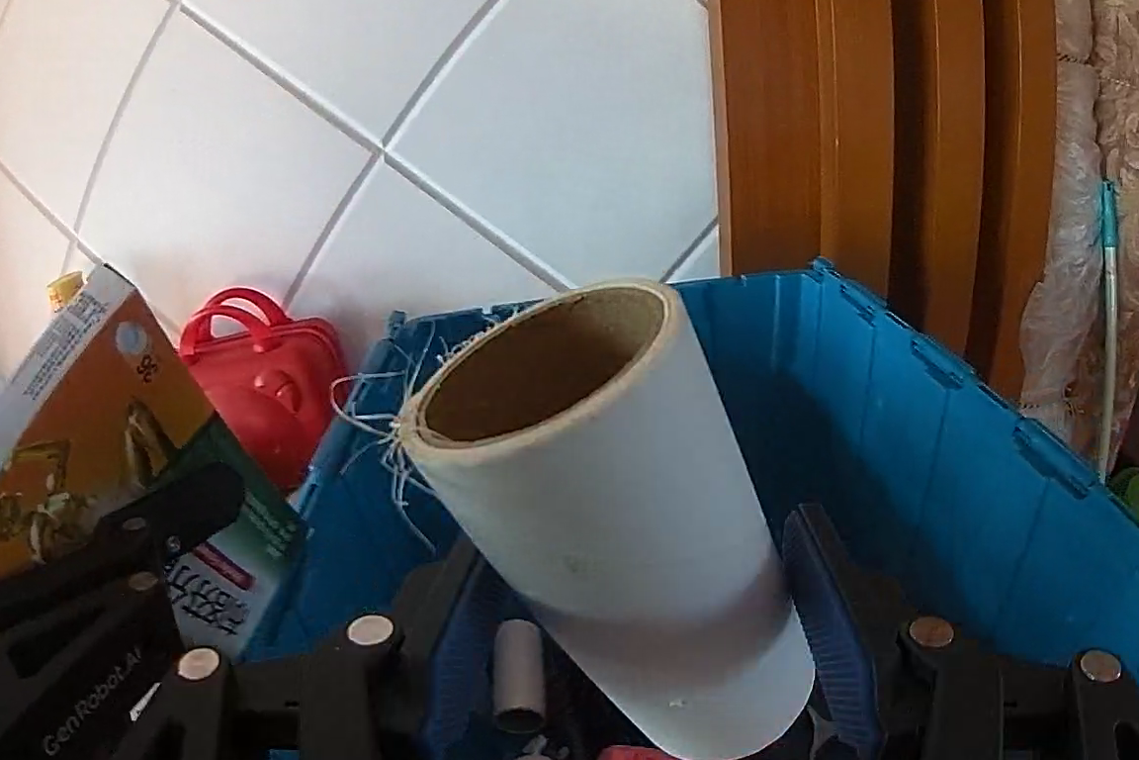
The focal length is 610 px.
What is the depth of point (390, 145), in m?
0.711
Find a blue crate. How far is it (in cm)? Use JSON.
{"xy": [994, 480], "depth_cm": 30.2}
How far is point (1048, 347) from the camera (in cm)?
79.9
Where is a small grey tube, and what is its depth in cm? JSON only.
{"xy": [519, 678], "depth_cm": 41.2}
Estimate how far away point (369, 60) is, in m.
0.659
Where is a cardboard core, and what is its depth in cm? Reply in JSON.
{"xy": [608, 500], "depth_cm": 7.7}
